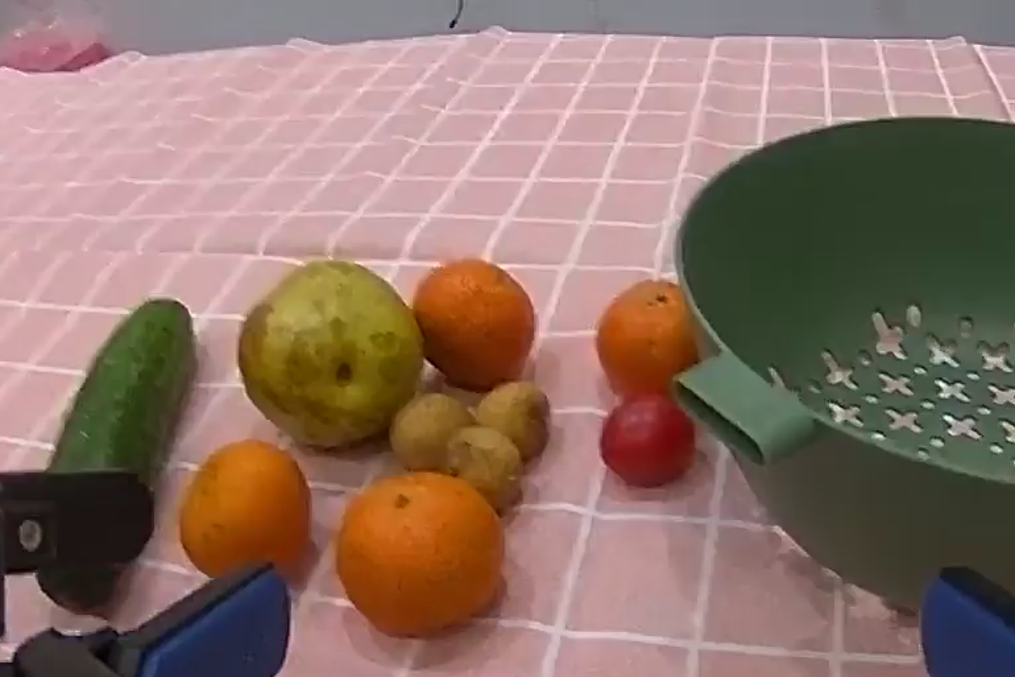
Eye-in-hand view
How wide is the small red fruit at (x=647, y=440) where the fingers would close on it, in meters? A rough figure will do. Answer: 0.03 meters
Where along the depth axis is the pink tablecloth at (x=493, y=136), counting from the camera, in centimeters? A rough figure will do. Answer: 56 centimeters
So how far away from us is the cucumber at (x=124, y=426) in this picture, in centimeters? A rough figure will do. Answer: 31 centimeters
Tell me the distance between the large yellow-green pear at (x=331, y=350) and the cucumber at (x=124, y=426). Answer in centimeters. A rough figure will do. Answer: 9 centimeters
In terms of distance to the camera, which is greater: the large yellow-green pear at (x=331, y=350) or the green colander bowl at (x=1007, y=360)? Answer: The green colander bowl
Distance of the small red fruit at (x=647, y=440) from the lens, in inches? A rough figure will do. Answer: 12 inches
